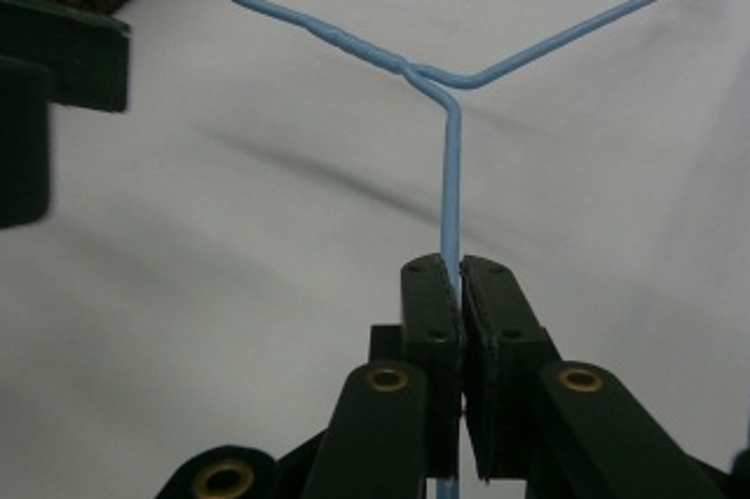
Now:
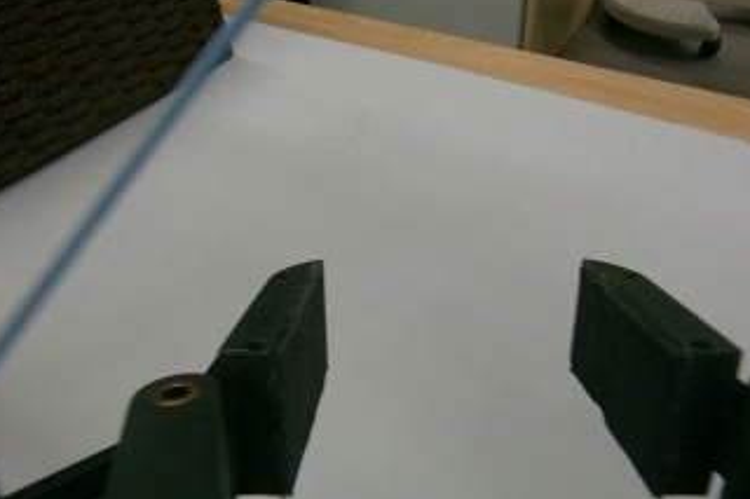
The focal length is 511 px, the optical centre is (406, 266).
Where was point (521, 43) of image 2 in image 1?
out of view
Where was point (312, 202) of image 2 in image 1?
[422, 130]
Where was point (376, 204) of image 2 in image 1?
[520, 130]
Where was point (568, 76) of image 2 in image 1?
out of view
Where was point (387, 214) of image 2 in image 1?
[541, 145]
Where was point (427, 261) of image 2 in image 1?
[623, 224]
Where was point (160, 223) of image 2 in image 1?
[203, 174]
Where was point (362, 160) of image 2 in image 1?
[480, 56]
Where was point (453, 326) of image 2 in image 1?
[690, 337]
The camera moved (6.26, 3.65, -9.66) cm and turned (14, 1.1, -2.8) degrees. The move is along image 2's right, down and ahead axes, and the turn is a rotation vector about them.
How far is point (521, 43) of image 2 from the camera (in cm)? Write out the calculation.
Match in image 1: out of view, so can't triangulate
Depth by eye ≈ 144.1 cm
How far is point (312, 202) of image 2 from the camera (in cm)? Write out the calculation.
Match in image 1: (422, 130)
Lens distortion: small
Corrected for the turn = (422, 130) rotated by (-14, -1.1, 2.8) degrees = (415, 259)
Disparity in x = 415 − 312 = 103 px
Pixels from centre = 415 − 406 = 9 px
Depth = (focal length × move right − pixels from centre × move ahead) ÷ disparity = (511 × 6.26 − 9 × (-9.66)) ÷ 103 = (3198.86 − (-86.94)) ÷ 103 = 3285.8 ÷ 103 = 31.9 cm
